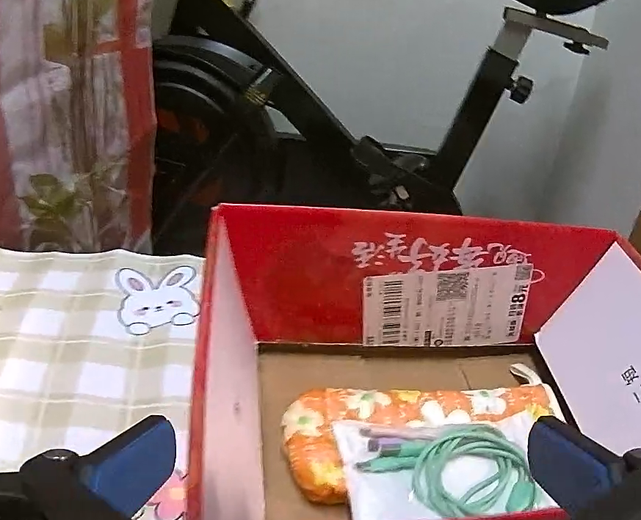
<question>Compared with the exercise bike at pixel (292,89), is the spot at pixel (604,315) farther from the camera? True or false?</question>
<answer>false</answer>
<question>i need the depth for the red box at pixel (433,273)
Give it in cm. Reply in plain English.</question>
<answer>Looking through the camera, the red box at pixel (433,273) is about 38.6cm away.</answer>
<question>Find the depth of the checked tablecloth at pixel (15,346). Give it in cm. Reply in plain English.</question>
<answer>Along the camera's viewing axis, the checked tablecloth at pixel (15,346) is 39.1cm out.</answer>
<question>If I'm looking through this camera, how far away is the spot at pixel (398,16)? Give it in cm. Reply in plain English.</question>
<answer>Measured from the camera, the spot at pixel (398,16) is 117.4cm away.</answer>
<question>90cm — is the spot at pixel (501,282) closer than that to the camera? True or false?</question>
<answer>true</answer>
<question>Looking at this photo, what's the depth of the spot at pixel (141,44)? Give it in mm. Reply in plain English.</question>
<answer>From the lens, the spot at pixel (141,44) is about 870mm away.</answer>
